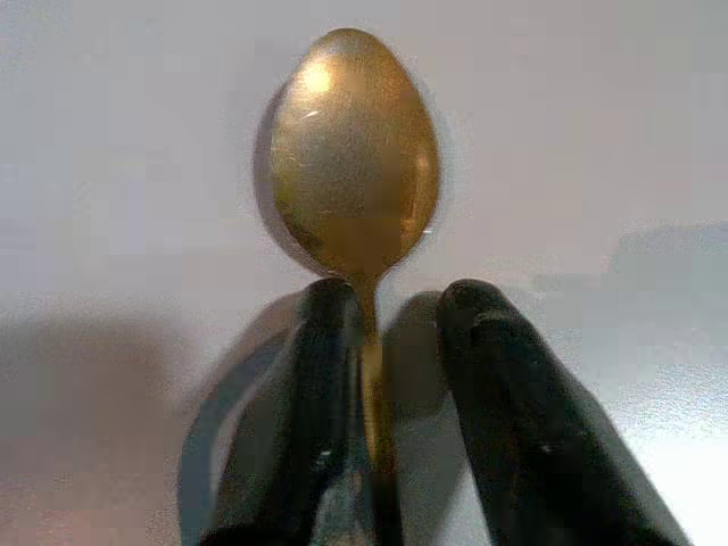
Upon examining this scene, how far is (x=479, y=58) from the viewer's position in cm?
11.5

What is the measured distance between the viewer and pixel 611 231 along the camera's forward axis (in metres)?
0.109

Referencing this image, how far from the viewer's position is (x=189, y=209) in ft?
0.360

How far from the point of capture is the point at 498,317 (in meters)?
0.078

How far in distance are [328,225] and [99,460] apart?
71mm

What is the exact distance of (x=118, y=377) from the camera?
101mm

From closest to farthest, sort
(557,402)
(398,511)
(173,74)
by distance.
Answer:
(557,402) < (398,511) < (173,74)

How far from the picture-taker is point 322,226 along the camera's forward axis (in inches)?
4.19

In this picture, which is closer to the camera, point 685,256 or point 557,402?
point 557,402

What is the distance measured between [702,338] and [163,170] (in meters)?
0.133

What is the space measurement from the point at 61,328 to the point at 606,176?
133 millimetres

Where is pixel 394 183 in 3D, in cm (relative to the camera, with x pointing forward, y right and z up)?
(10.7, 0.7, 2.0)

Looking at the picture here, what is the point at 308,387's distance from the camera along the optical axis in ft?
0.210

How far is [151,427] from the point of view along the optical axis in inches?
3.92

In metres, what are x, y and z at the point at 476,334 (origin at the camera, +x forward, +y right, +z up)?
(0.076, 0.019, -0.011)

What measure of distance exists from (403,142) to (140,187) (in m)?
0.065

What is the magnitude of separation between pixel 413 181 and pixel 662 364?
0.070 m

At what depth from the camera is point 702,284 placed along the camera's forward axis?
0.345 ft

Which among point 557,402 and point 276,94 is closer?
point 557,402

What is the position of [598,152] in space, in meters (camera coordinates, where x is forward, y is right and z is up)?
(0.113, 0.058, 0.029)

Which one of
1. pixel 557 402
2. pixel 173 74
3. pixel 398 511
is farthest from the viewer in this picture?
pixel 173 74
